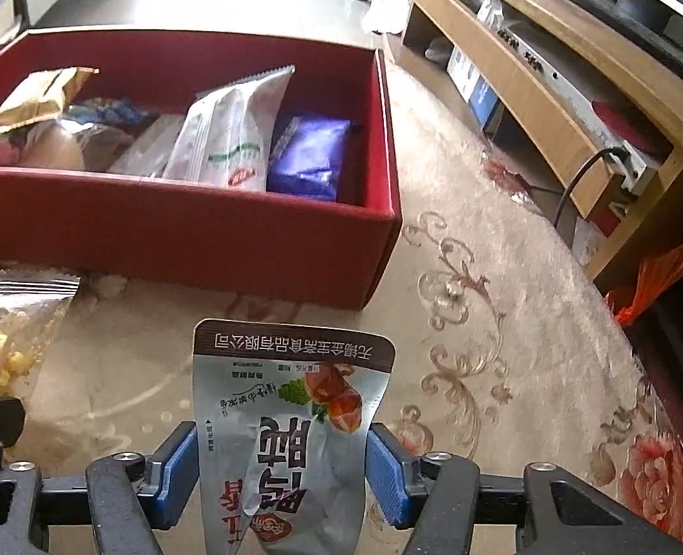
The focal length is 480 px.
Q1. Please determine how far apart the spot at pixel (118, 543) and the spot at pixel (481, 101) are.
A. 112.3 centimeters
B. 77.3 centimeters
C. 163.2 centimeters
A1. B. 77.3 centimeters

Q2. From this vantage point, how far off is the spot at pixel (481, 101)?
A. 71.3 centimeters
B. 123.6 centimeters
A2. A. 71.3 centimeters

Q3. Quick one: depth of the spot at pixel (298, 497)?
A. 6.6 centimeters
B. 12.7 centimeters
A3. B. 12.7 centimeters

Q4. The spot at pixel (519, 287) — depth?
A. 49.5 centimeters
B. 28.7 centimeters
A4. B. 28.7 centimeters

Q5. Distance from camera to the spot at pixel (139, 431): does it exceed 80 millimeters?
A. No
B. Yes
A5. B. Yes

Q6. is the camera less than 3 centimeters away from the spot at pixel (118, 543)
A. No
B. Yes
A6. A. No

